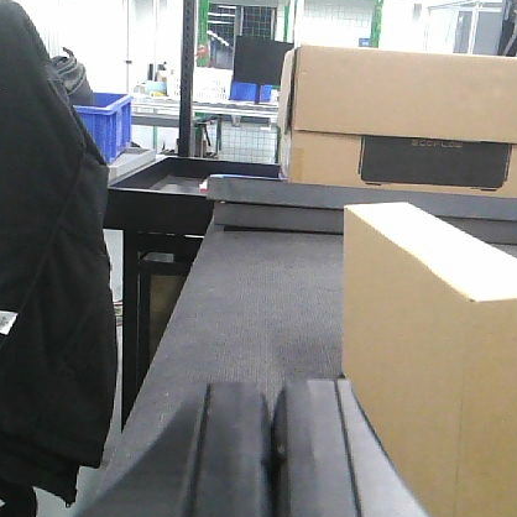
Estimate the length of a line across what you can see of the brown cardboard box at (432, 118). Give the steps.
True size ≈ 21.5 cm
Endpoints: (428, 190), (436, 55)
Size in the image = √((436 - 428)² + (190 - 55)²) = 135 px
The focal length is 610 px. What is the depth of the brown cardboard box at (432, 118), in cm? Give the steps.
Depth = focal length × true size / size in the image = 610 × 21.5 / 135 = 97.1 cm
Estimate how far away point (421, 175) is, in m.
1.020
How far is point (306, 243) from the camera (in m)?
0.948
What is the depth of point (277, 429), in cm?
9.2
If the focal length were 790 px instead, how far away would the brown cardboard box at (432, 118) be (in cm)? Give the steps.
Depth = focal length × true size / size in the image = 790 × 21.5 / 135 = 125.8 cm
